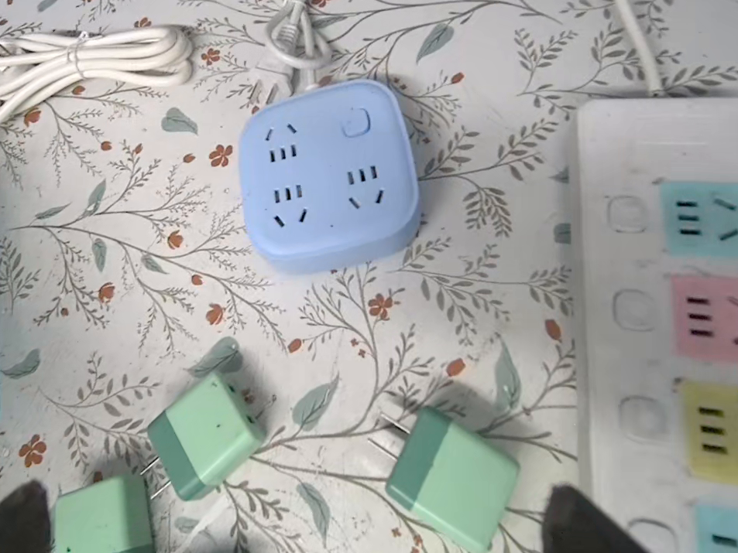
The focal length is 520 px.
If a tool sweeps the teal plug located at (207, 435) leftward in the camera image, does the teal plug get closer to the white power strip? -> No
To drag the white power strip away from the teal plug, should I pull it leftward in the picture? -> No
